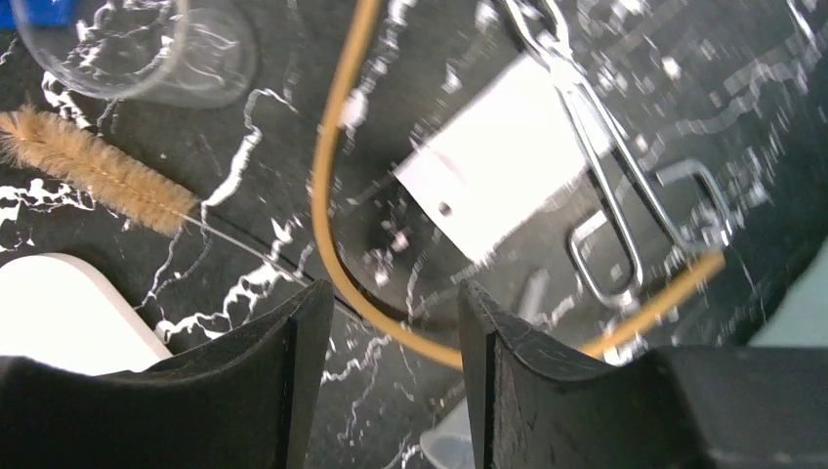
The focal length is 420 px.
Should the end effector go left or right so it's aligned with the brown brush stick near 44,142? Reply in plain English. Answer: Relative to the end effector, the brown brush stick near 44,142 falls on the left.
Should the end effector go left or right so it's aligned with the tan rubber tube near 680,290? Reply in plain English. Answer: Relative to the end effector, the tan rubber tube near 680,290 falls on the right.
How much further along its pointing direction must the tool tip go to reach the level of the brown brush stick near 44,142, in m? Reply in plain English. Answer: Only counting the approach direction, the brown brush stick near 44,142 is forward of the fingertip plane by 0.084 m.
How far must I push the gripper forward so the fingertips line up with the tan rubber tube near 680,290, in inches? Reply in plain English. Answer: The fingertips would draw even with the tan rubber tube near 680,290 after a forward move of 1.3 in.
